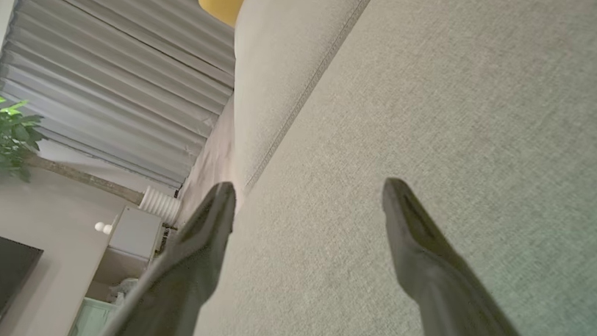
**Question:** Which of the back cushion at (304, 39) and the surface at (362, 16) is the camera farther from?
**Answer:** back cushion at (304, 39)

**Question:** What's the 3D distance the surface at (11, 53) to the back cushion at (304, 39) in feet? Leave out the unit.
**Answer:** 13.2

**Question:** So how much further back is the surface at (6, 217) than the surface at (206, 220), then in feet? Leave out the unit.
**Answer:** 9.1

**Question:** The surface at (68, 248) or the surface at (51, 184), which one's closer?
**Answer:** surface at (68, 248)

